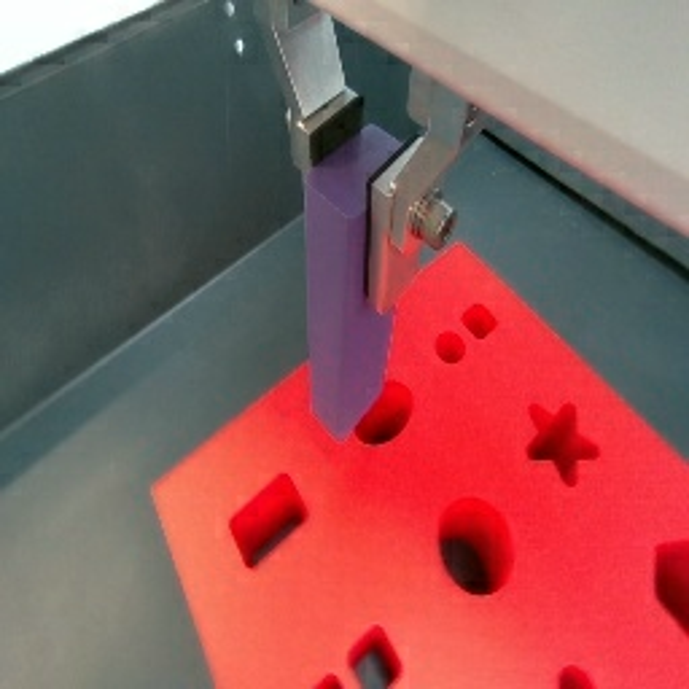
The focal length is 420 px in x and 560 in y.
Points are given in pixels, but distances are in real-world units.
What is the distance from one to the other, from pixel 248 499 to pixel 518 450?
141mm

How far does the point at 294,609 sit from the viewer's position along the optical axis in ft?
0.624

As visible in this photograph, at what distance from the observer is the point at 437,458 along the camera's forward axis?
0.219 meters

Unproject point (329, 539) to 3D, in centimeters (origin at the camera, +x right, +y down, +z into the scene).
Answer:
(-0.3, 7.1, 20.3)

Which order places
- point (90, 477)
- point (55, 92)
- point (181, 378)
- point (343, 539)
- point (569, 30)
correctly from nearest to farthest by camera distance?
1. point (569, 30)
2. point (343, 539)
3. point (55, 92)
4. point (90, 477)
5. point (181, 378)

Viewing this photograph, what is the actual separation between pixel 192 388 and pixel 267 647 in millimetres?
163

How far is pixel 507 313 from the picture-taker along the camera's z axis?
0.260 metres

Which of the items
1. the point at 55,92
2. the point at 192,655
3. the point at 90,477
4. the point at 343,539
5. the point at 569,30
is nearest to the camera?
the point at 569,30

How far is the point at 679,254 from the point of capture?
325 mm

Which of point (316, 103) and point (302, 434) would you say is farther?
point (302, 434)

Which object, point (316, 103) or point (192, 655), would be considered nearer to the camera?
point (316, 103)

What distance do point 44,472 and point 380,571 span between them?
0.236 meters

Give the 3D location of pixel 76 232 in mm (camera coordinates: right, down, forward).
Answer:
(-178, -57, 285)

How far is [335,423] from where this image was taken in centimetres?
19.6

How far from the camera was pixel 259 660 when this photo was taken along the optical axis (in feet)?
0.595

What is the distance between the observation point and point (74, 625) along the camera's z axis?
23.7 centimetres

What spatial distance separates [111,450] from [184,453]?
0.171ft

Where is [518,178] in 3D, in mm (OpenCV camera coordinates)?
(171, -117, 393)

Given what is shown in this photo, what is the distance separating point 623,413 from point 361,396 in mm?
146

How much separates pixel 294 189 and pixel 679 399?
31.3 cm

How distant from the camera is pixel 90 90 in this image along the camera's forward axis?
265mm

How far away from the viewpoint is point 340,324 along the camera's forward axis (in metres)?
0.153
